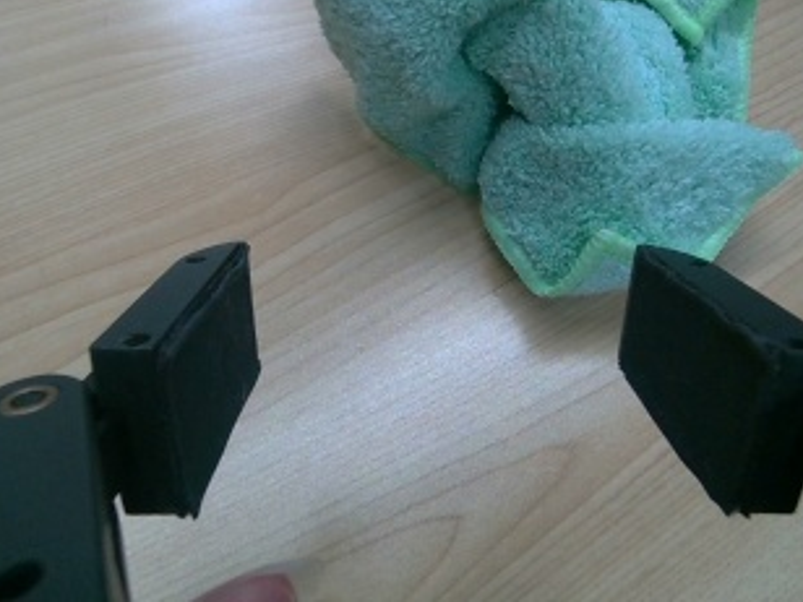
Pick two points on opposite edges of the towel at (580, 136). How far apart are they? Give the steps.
Real span ≈ 12.9 cm
Edge pixels: (381, 136), (786, 136)
Apparent span = 786 - 381 = 405 px
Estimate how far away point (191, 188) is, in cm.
20.7
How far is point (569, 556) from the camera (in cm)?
14.8
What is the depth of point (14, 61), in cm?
24.1
